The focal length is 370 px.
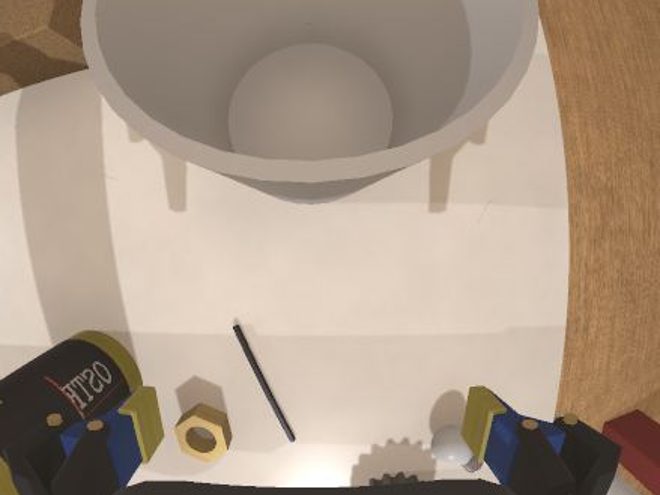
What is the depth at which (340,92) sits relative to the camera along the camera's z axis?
156mm

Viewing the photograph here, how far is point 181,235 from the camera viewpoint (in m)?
0.16

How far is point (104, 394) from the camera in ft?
0.43

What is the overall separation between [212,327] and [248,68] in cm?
12.1

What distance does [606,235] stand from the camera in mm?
1058

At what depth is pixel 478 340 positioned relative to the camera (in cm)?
17.4

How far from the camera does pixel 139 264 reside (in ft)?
0.53

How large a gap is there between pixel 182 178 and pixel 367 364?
0.12m

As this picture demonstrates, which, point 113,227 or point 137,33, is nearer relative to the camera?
point 137,33

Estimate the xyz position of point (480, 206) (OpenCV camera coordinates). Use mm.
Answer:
(72, -21, 167)

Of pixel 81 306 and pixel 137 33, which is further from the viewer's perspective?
pixel 81 306

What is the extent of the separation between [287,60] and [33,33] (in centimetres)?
11.4

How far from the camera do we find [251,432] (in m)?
0.17

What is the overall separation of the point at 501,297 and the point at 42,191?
24.7 cm

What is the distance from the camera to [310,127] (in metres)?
0.16

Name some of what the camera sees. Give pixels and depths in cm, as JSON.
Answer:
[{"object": "mug", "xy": [308, 30], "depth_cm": 14.0}, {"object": "bulb", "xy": [453, 449], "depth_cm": 15.8}, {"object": "nut", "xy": [200, 443], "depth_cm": 16.6}]

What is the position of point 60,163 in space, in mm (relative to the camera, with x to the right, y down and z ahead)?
(-139, -49, 155)
